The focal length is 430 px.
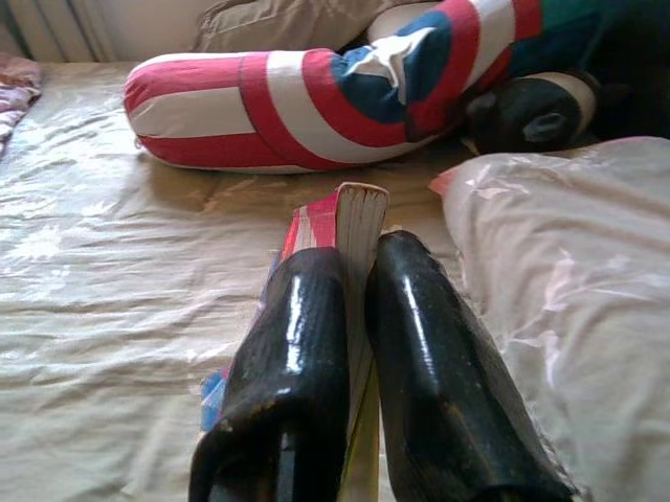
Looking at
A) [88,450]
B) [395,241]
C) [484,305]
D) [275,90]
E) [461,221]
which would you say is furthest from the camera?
[275,90]

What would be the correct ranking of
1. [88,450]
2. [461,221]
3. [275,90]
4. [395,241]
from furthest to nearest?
[275,90] → [461,221] → [88,450] → [395,241]

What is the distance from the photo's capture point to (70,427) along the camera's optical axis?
0.415 metres

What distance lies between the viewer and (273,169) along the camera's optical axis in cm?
74.9

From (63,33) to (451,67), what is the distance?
125.1 cm

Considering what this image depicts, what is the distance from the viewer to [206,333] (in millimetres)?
505

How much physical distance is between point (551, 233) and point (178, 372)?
1.470 ft

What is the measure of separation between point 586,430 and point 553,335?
9.0 centimetres

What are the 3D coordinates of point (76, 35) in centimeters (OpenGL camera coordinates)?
(-79.3, 66.2, -130.2)

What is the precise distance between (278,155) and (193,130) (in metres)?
0.148

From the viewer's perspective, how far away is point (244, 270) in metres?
0.593

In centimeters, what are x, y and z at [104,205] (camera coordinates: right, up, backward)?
(-39.3, 7.2, -72.2)

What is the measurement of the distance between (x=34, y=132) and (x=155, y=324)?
70.3 cm

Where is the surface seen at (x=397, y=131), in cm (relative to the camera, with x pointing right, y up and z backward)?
(10.8, 19.3, -69.6)

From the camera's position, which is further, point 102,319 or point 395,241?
point 102,319

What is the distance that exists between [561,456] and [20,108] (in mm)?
1239

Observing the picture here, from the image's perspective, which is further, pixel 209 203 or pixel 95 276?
pixel 209 203

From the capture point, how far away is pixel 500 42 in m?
0.678

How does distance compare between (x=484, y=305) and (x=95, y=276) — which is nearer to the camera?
(x=484, y=305)

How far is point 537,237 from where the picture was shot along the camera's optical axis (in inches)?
18.87

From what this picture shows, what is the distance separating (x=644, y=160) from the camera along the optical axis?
1.885 feet

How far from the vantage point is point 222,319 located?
521 mm

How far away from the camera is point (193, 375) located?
45.8cm
